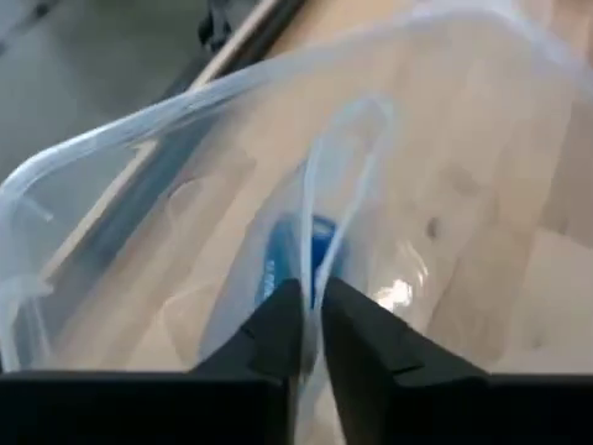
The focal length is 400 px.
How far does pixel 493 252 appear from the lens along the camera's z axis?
0.309 meters

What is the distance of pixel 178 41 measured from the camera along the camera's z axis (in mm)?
1790

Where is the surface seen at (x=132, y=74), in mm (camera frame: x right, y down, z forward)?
(-707, -637, 1690)

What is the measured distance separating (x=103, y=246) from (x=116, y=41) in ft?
6.041

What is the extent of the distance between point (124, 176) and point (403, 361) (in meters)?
0.327

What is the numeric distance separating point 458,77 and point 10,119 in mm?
1814

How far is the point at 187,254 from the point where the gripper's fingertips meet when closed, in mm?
215

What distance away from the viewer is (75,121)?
5.156ft

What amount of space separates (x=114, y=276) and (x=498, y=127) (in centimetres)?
34.9

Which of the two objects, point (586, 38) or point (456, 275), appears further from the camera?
point (586, 38)

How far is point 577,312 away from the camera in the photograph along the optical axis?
0.288 m

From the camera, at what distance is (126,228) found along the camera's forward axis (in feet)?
1.031

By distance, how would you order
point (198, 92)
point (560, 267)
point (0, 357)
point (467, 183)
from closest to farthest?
point (0, 357)
point (560, 267)
point (467, 183)
point (198, 92)

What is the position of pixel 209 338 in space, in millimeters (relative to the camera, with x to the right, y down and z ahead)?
(-61, 81, 277)

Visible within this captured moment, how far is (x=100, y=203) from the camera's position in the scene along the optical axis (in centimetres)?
32.0

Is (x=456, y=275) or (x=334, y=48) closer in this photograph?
(x=456, y=275)

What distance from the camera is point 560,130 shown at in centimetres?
36.4

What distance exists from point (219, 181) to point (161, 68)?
159.7cm

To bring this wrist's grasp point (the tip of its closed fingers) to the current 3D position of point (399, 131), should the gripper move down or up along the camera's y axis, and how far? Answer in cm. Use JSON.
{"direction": "up", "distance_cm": 10.1}

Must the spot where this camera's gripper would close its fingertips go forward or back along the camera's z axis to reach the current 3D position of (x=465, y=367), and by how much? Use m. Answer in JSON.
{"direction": "back", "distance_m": 0.049}

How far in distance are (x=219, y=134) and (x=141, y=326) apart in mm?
179

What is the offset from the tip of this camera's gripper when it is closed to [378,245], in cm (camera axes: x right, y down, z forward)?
(5.8, -0.2, 20.1)

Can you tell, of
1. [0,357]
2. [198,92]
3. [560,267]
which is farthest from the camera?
[198,92]

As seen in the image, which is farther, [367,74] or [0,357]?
[367,74]

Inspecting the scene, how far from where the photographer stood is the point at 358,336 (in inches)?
2.83

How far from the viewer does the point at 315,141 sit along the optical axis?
14.04 inches

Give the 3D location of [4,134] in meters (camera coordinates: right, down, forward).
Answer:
(-1.182, -0.358, 1.549)
